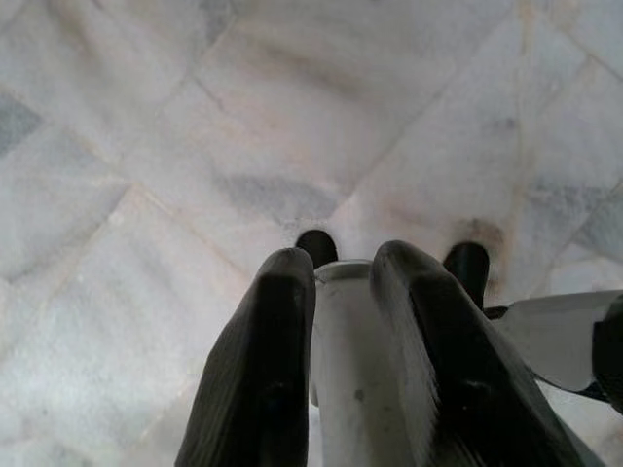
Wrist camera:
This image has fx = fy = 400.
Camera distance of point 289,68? Roughly 64.3 cm.
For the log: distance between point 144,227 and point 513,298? Roughly 61.3 cm.
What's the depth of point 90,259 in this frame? Roughly 63.9 cm.
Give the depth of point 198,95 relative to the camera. Roughly 64.1 cm.
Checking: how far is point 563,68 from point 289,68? Roughly 45.1 cm.
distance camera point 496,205 Roughly 64.6 cm.
